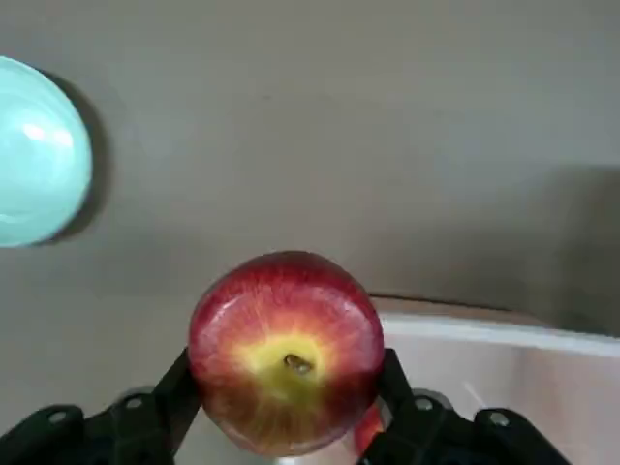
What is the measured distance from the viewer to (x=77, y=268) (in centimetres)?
44.1

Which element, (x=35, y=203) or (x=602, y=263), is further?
(x=602, y=263)

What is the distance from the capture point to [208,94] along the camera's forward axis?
415 mm

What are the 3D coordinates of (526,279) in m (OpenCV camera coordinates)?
(0.259, 0.050, 0.450)

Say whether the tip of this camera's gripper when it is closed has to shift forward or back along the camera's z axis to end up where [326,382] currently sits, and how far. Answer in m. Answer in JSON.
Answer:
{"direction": "back", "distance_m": 0.037}

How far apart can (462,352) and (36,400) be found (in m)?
0.53

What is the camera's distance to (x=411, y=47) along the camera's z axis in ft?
1.35

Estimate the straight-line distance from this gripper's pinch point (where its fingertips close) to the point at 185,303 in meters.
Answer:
0.33

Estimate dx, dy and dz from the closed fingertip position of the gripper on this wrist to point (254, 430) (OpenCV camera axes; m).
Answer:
(-0.010, 0.012, -0.034)

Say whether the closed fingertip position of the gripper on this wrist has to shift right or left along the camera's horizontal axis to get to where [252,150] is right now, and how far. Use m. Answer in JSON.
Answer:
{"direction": "left", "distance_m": 0.059}

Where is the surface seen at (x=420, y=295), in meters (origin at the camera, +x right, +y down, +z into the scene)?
(0.131, 0.070, 0.451)

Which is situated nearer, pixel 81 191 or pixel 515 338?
pixel 515 338

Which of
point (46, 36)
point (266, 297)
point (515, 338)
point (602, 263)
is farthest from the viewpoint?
point (602, 263)

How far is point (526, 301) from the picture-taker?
45.4cm

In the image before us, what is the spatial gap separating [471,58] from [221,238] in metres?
0.35

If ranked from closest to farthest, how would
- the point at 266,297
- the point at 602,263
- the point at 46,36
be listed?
the point at 266,297 < the point at 46,36 < the point at 602,263

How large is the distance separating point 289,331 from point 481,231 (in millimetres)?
387

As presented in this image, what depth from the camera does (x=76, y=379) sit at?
0.46m

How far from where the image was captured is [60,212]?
16.25 inches

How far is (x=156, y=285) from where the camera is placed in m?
0.45

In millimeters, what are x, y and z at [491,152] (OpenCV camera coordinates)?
(206, -98, 428)

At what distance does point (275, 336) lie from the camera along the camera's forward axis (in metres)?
0.12

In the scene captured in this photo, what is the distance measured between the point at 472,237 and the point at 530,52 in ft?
0.70

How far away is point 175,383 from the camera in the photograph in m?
0.12

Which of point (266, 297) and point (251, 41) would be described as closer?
point (266, 297)

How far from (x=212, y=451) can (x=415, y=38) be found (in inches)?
21.73

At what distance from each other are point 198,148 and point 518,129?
0.36 meters
